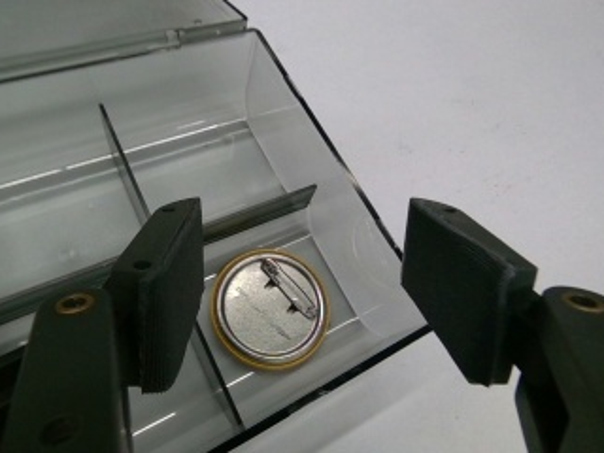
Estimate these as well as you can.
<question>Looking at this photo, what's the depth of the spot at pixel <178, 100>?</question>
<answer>7.1 inches.</answer>
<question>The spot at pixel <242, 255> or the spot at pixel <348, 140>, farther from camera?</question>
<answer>The spot at pixel <348, 140>.</answer>
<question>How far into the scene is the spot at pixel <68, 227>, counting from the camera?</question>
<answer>5.7 inches.</answer>
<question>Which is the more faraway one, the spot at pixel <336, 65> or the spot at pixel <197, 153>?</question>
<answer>The spot at pixel <336, 65>.</answer>
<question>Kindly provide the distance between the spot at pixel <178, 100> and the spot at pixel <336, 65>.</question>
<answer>3.5 inches.</answer>
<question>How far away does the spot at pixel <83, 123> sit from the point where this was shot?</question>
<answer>6.5 inches.</answer>
